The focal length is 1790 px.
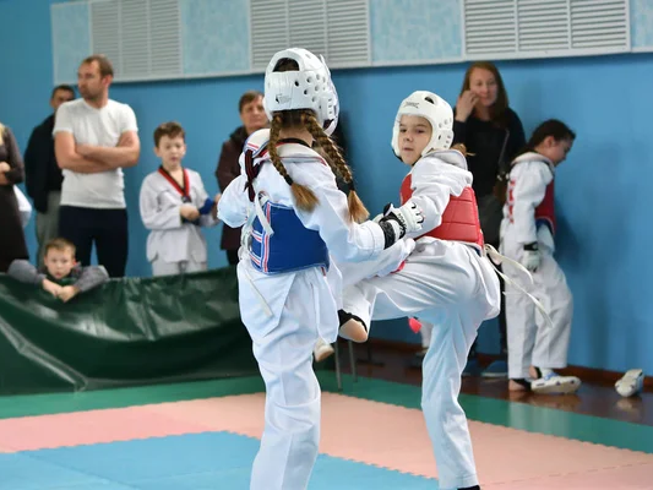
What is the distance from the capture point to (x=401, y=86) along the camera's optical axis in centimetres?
1306

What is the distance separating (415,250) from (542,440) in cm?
235

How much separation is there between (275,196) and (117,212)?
20.6 ft

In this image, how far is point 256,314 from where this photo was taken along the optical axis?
6.07 m

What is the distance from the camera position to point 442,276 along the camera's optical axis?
6895 mm

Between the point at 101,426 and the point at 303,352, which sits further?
the point at 101,426

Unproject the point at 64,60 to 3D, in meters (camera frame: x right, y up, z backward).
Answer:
(-2.55, 1.80, -17.38)

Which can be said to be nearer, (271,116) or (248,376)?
(271,116)

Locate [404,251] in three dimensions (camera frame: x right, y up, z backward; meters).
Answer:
(0.29, -0.02, -6.50)

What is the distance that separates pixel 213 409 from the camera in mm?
10567

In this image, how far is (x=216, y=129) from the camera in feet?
50.6

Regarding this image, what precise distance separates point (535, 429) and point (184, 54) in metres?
7.14

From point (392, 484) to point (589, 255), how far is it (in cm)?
414

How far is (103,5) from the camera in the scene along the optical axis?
16.7 meters

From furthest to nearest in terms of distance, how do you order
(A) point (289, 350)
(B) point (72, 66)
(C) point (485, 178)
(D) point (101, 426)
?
(B) point (72, 66), (C) point (485, 178), (D) point (101, 426), (A) point (289, 350)

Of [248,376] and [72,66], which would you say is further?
[72,66]

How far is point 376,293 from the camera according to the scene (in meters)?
6.73

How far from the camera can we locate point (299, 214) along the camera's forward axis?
230 inches

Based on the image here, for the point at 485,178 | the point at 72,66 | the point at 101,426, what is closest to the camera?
the point at 101,426

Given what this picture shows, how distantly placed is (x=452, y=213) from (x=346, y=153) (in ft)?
21.2

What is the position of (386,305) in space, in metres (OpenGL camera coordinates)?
(0.23, -0.23, -6.77)

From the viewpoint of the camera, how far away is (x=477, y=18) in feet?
39.9

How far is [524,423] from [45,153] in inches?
210
